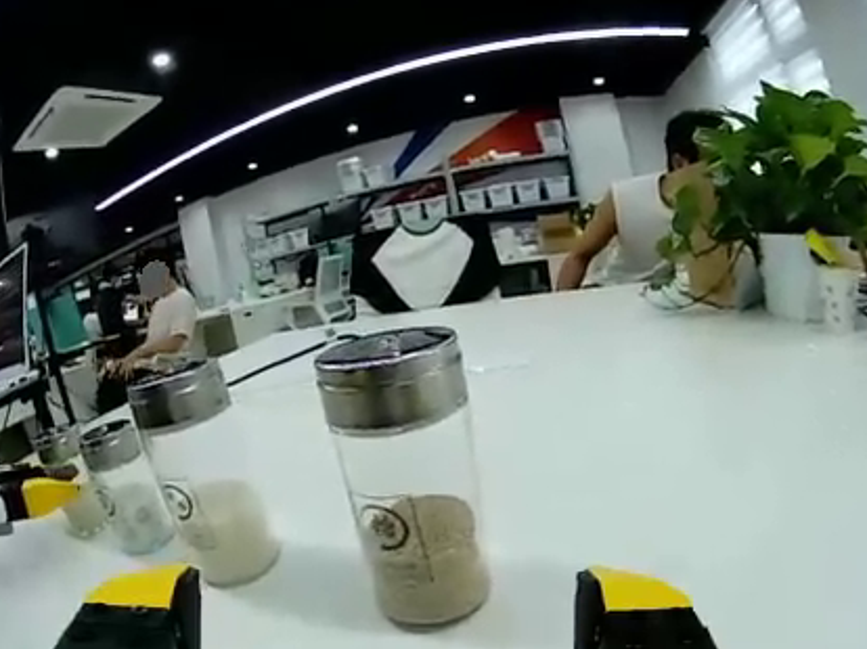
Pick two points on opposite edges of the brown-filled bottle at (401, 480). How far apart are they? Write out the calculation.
Physical size ~ 4.9 cm
Edge pixels: (345, 489), (476, 468)
Apparent size = sqrt((476 - 345)**2 + (489 - 468)**2) = 133 px
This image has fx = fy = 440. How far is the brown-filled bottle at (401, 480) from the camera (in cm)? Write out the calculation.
Distance = focal length * physical size / apparent size = 440 * 4.9 / 133 = 16.2 cm
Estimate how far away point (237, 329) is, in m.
3.505
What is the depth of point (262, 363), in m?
0.874
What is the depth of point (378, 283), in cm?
136.0
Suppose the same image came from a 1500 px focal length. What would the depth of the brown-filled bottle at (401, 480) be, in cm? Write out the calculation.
Distance = focal length * physical size / apparent size = 1500 * 4.9 / 133 = 55.3 cm
